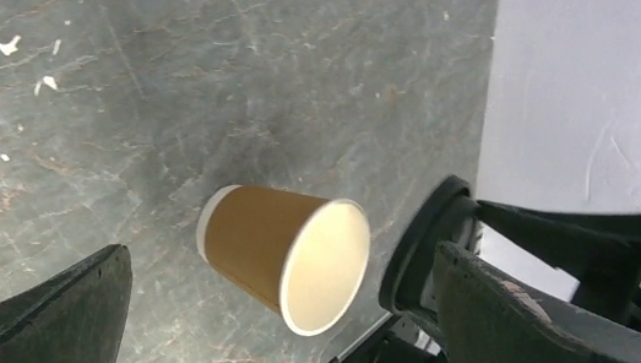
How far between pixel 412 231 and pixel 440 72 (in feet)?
1.166

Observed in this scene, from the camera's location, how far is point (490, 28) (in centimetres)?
67.8

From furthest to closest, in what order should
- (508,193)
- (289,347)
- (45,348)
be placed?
1. (508,193)
2. (289,347)
3. (45,348)

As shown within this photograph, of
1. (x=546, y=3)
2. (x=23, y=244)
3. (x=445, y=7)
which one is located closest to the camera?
(x=23, y=244)

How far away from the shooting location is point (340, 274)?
1.138 feet

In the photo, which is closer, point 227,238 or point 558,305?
point 558,305

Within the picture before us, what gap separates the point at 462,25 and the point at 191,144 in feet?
1.306

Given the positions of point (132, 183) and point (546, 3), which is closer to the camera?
point (132, 183)

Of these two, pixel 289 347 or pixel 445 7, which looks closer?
pixel 289 347

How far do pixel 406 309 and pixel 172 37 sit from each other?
7.98 inches

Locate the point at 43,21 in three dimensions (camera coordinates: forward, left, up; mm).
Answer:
(243, 131, 76)

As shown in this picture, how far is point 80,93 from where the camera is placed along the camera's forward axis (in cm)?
26.5

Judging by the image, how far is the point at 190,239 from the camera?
1.158 feet

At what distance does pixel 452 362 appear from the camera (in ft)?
0.435

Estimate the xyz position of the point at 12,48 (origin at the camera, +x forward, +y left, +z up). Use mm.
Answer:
(234, 142, 61)

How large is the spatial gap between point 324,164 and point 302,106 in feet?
0.213

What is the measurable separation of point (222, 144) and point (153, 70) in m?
0.075

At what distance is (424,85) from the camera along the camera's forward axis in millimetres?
571

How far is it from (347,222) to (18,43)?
206 mm

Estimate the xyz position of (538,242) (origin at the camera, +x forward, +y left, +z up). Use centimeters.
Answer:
(31.0, -12.4, -3.5)

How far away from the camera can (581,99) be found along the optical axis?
0.696m

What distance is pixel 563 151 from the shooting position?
2.385ft

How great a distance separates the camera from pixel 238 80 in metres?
0.353
